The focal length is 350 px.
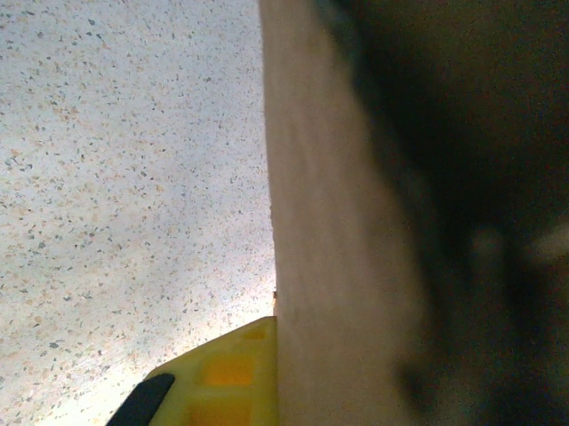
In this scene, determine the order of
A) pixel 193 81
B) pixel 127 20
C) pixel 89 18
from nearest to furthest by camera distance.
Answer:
pixel 89 18
pixel 127 20
pixel 193 81

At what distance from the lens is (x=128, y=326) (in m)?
0.237

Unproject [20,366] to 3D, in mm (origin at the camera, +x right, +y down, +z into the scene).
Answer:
(-142, 83, 184)

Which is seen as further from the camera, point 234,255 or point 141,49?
point 234,255

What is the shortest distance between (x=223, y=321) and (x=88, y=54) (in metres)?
0.235

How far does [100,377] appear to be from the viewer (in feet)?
0.719

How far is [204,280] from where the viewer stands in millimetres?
300

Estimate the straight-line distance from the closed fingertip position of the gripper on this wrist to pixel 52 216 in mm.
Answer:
179

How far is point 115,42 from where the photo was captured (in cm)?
24.4

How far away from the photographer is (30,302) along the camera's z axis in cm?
19.0

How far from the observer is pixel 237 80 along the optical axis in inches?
14.10

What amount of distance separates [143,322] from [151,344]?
1.9 centimetres

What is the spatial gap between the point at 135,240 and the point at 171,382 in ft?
0.674

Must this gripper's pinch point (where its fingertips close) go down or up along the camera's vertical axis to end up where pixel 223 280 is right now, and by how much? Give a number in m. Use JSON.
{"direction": "down", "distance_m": 0.029}

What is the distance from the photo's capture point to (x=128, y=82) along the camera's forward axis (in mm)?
250

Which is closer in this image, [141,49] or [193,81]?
[141,49]

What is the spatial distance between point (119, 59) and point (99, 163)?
79mm

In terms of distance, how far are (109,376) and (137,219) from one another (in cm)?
10.6

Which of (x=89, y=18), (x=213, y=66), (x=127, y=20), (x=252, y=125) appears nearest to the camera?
(x=89, y=18)

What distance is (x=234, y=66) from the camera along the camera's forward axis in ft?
1.162

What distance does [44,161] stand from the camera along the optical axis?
201 mm

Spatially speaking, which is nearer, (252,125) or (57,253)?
(57,253)

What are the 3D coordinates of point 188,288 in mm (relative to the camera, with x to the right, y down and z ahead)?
(-79, 63, 284)

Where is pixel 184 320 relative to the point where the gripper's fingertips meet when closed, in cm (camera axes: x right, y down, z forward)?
(-8.2, 5.3, 18.6)

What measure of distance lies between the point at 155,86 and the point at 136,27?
0.142 feet

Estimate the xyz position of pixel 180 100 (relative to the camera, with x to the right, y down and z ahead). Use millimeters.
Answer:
(-88, -94, 290)
